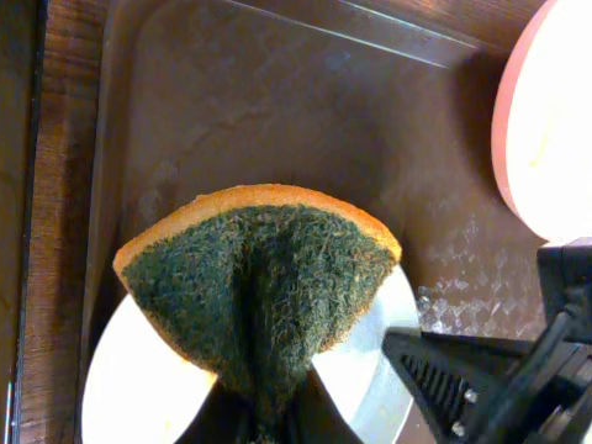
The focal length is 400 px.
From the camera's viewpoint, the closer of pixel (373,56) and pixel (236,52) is pixel (236,52).
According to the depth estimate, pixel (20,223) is 0.16 m from the camera.
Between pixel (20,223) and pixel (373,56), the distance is 0.20 m.
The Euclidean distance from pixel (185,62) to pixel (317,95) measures 0.07 m.
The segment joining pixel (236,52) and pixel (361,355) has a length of 0.19 m.
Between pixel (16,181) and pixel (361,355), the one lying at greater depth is pixel (361,355).
